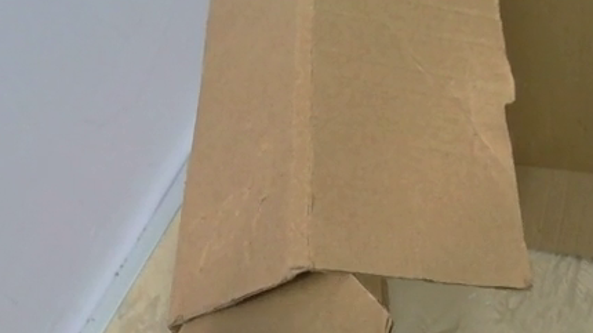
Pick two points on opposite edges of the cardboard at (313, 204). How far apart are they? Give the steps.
Real size ≈ 10.1 cm
Edge pixels: (184, 204), (517, 204)
Size in pixels = 517 - 184 = 333 px
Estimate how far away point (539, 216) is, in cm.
42.8
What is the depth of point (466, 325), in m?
0.429
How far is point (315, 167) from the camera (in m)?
0.149
